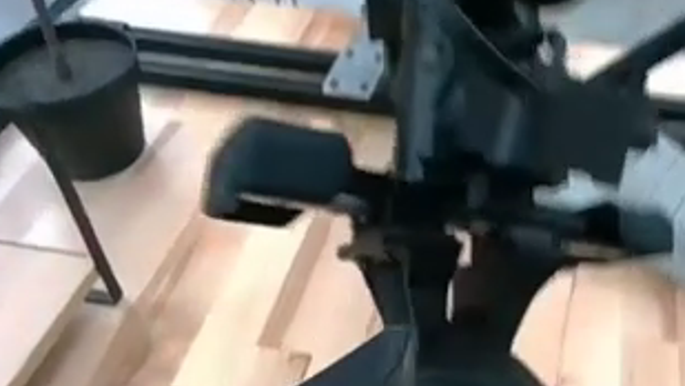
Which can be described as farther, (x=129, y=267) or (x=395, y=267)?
(x=129, y=267)

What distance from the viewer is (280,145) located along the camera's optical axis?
0.239 m

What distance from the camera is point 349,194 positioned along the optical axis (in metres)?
0.245

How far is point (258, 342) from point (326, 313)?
0.177ft

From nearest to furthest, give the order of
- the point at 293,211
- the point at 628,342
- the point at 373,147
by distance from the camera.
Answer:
the point at 293,211 < the point at 628,342 < the point at 373,147

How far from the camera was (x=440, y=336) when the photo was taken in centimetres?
26.4

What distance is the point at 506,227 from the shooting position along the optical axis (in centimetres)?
26.0

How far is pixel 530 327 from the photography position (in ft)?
1.730

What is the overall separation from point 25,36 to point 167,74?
0.468 feet

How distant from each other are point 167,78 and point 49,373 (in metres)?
0.345

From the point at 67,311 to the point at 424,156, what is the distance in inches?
14.35

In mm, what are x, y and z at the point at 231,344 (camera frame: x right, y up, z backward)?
(-78, -112, -548)

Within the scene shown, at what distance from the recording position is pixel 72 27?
26.76 inches

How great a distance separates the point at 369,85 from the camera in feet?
2.418

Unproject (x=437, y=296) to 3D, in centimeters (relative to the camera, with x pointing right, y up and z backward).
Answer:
(3.5, -3.7, -25.8)

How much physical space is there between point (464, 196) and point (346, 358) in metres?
0.171

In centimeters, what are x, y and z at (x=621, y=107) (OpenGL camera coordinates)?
(8.9, 2.8, -22.0)

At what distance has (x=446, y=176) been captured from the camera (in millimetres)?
256

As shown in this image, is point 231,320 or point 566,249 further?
point 231,320

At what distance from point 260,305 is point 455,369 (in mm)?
347

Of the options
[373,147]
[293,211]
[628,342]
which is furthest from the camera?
[373,147]

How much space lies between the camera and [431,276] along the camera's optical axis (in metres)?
0.256
